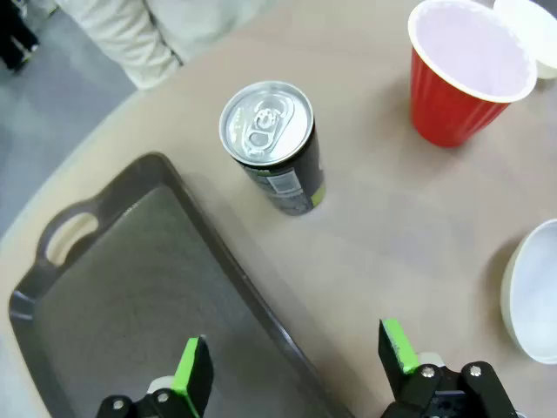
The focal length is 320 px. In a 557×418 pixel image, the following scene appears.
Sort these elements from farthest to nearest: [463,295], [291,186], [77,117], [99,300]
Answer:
[77,117], [99,300], [463,295], [291,186]

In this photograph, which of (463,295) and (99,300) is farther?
(99,300)

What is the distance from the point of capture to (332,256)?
23.6 centimetres

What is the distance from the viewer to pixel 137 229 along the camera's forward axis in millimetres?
268

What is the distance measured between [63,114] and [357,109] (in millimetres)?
1283

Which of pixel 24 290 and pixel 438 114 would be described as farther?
pixel 24 290

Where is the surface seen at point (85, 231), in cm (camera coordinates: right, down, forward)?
(-18.7, 1.5, 28.0)

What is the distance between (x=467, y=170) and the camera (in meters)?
0.229

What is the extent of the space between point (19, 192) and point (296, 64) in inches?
51.02

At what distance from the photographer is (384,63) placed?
0.859 ft

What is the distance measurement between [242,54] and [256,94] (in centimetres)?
18.6

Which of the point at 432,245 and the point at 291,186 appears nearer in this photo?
the point at 291,186

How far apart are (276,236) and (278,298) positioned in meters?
0.048

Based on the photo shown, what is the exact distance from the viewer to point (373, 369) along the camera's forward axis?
212 mm

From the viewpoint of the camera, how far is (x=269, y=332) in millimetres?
230

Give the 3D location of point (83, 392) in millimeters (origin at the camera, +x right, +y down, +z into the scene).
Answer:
(-183, 172, 235)

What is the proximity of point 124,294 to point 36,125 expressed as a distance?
1.317 m

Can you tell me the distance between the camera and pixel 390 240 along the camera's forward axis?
0.756ft

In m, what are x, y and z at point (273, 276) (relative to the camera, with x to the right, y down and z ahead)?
(0.001, 0.046, 0.239)

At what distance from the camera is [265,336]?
0.230 metres

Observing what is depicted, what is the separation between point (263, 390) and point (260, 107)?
203 mm

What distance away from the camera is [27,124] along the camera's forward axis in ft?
3.583

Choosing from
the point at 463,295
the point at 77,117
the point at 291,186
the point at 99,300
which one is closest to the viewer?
the point at 291,186
